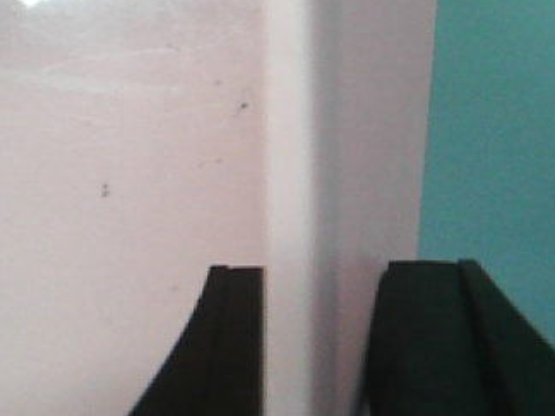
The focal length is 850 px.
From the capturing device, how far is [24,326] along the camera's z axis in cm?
21.5

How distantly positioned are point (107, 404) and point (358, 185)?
12.6 centimetres

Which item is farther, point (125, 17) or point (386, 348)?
point (125, 17)

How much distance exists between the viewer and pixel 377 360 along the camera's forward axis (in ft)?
0.304

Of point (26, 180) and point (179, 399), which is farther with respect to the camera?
point (26, 180)

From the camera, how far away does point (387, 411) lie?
0.083m

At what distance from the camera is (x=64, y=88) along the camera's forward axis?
0.201 metres

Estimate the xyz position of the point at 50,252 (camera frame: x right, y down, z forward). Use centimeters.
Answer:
(-5.4, 1.0, 21.0)

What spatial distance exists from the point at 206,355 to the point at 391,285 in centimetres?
2.7

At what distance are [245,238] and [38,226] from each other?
0.050 metres

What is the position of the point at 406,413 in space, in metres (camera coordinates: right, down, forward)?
(0.012, 0.019, 0.082)

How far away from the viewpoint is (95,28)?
0.647 ft

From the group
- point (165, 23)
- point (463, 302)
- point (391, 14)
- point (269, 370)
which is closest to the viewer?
point (269, 370)

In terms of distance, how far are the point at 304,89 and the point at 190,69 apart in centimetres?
11.5

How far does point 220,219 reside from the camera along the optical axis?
0.202 m

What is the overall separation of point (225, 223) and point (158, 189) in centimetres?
1.8

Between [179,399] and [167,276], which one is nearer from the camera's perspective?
[179,399]

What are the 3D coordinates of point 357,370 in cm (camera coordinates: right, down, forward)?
(0.9, 1.9, 10.0)

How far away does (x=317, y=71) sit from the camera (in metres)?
0.087

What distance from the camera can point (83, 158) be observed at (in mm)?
204

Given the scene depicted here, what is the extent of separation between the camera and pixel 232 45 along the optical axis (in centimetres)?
19.4

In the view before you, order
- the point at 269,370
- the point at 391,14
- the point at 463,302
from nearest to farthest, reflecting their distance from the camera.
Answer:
the point at 269,370, the point at 463,302, the point at 391,14

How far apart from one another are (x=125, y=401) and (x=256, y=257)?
4.6cm
